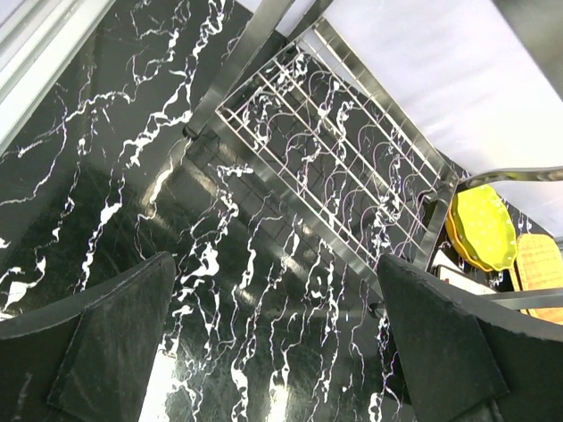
- So how far away from us is point (546, 404) in this picture?
- 59 millimetres
- Ranking point (484, 242) and point (49, 388) by distance from the camera, which comes out farther?
- Point (484, 242)
- Which one is more distant from the lens: point (504, 36) or point (392, 200)?
- Point (392, 200)
- Report the depth value at point (385, 194).
- 619 millimetres
- How far back from the lens is point (153, 345)?
- 122 millimetres
- Length of the straight line joining point (504, 36) and point (385, 194)?
- 288 millimetres
